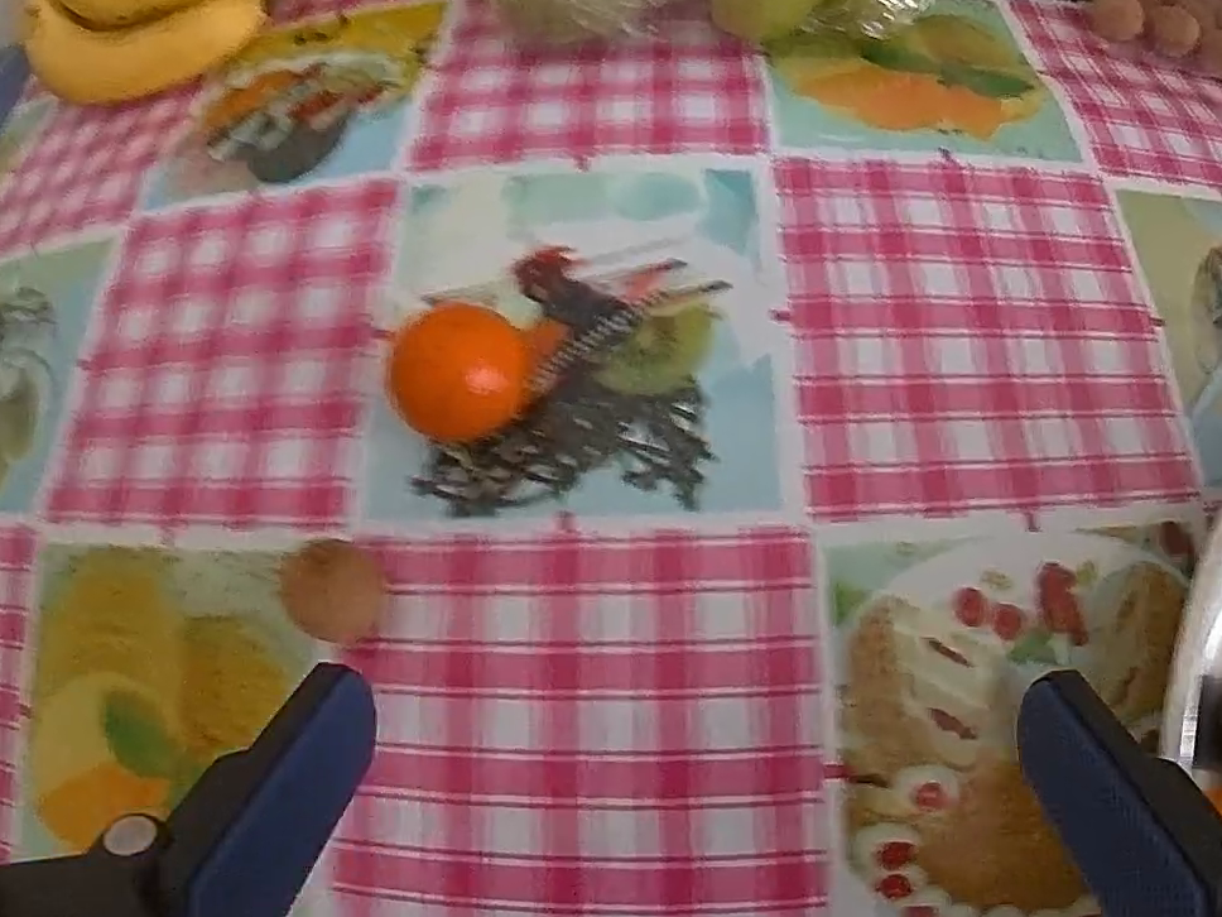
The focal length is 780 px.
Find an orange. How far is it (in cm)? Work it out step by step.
Pixel: (456, 359)
Endpoints: (452, 442), (465, 304)
Apparent span = sqrt((465 - 452)^2 + (442 - 304)^2) = 139 px
Physical span: about 3.5 cm
Depth = focal length * physical span / apparent span = 780 * 3.5 / 139 = 19.6 cm
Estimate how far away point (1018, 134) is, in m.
0.249
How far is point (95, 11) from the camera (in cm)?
24.2
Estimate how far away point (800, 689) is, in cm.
17.8
